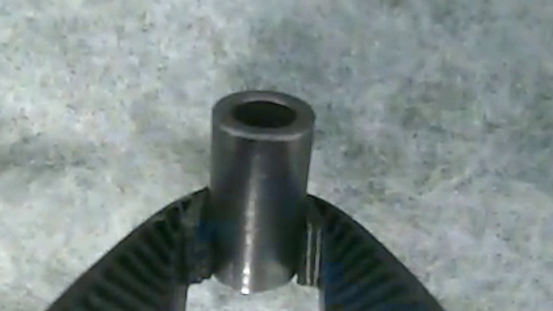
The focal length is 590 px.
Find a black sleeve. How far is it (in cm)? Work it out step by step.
Location: (262, 181)
Opposite edges: (256, 292), (264, 91)
Span in the image = √((264 − 256)² + (292 − 91)²) = 201 px
Actual span ≈ 3.9 cm
Depth = focal length × actual span / span in the image = 590 × 3.9 / 201 = 11.4 cm
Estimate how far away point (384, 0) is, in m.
0.126
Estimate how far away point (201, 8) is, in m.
0.127
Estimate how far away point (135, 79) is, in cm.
13.3
